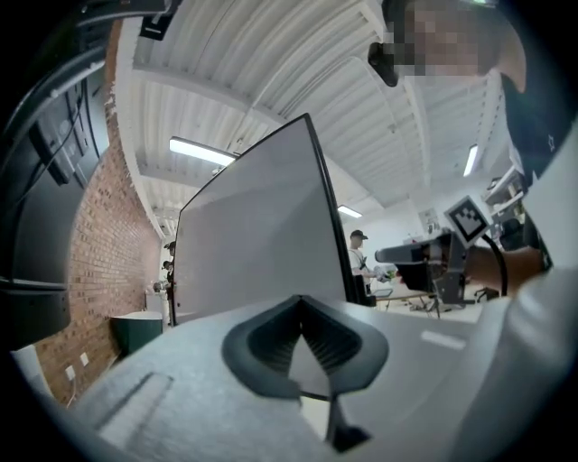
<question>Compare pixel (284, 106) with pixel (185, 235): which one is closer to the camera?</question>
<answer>pixel (185, 235)</answer>
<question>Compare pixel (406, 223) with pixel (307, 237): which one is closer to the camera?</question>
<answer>pixel (307, 237)</answer>
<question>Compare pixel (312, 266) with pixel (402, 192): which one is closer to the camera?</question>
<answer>pixel (312, 266)</answer>
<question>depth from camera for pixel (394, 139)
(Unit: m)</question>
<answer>1.494m</answer>
